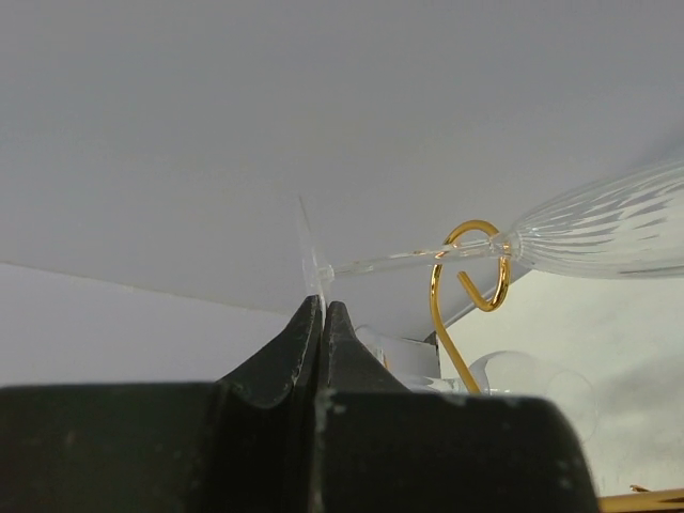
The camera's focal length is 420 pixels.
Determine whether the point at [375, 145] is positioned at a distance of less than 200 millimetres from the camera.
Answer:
no
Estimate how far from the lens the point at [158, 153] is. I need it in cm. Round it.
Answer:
41 centimetres
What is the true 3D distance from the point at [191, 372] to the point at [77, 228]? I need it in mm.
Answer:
242 millimetres
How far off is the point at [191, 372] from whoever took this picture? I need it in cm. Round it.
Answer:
59 centimetres
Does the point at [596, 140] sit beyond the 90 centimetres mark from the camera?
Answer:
no
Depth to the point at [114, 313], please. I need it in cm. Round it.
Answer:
59 centimetres
